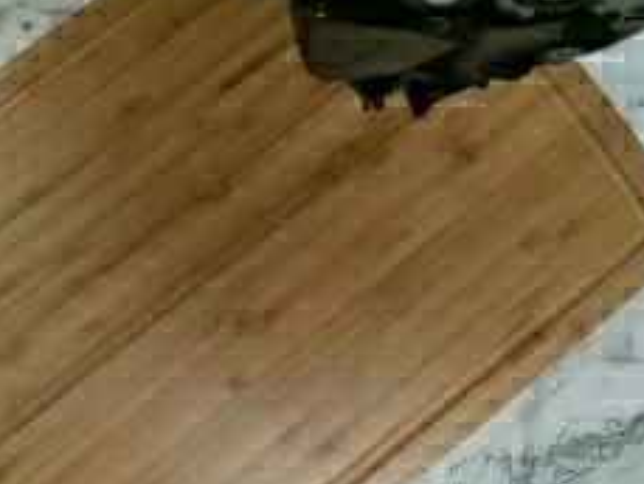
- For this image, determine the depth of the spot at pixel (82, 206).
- The distance between the lens and the spot at pixel (82, 206) is 43.2 cm.
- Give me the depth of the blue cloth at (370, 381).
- I can't see the blue cloth here.
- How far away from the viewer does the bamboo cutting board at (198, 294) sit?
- From the viewpoint of this photo, the bamboo cutting board at (198, 294) is 42.5 cm away.
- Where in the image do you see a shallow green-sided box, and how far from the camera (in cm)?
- I can't find the shallow green-sided box in this picture.
